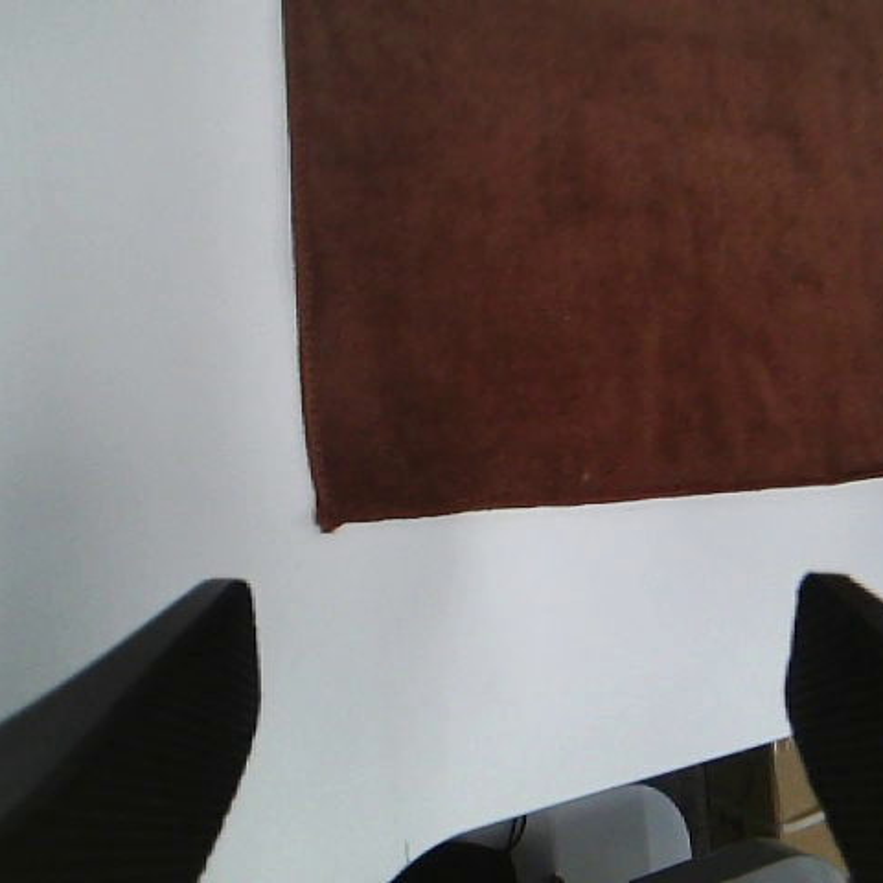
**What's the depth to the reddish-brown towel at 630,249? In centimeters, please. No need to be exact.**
34 centimeters.

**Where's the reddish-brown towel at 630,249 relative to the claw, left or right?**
Right.

